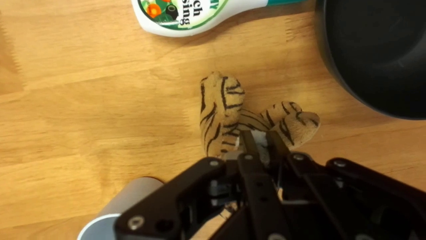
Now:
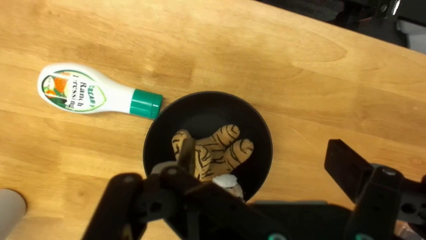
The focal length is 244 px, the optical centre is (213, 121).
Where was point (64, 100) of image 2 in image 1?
[174, 14]
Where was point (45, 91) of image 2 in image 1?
[145, 9]
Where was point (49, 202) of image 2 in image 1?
hidden
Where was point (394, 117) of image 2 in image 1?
out of view
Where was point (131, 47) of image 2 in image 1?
out of view
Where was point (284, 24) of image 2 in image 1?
out of view
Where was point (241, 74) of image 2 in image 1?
out of view
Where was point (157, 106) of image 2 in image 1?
out of view
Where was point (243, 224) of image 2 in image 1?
on the gripper
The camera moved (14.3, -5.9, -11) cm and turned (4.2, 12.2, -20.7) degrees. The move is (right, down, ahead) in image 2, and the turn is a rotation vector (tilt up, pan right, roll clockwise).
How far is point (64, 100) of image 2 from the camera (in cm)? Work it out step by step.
In image 1: (174, 14)
Lens distortion: small
Without the rotation = (174, 14) rotated by (-4.2, -12.2, 20.7) degrees = (160, 14)
Parallax in x = 160 - 64 = 96 px
Pixels from centre = 160 - 213 = -53 px
Depth = (focal length * move right - pixels from centre * move ahead) / parallax = (244 * 14.3 - (-53) * (-11)) / 96 = (3489.2 - 583) / 96 = 2906.2 / 96 = 30.3 cm
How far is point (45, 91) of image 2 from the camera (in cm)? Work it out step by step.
In image 1: (145, 9)
Lens distortion: small
Without the rotation = (145, 9) rotated by (-4.2, -12.2, 20.7) degrees = (133, -3)
Parallax in y = -3 - 91 = -94 px
Pixels from centre = -3 - 121 = -124 px
Depth = (focal length * move down - pixels from centre * move ahead) / parallax = (244 * (-5.9) - (-124) * (-11)) / (-94) = (-1439.6 - 1364) / (-94) = -2803.6 / (-94) = 29.8 cm
